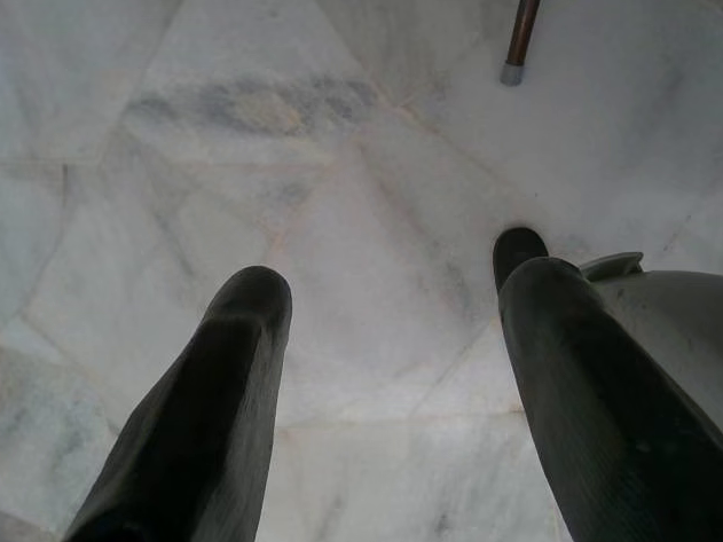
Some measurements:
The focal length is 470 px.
[request] Find out if point (497, 468) is farther than 1000 millimeters from the camera
Reply YES or NO.
[reply] NO.
[request] Tell me the distance from the viewpoint to point (227, 356).
[reply] Around 69 millimeters.
[request] What's nearer the camera in this picture, point (517, 343) or point (592, 159)?
[reply] Point (517, 343).
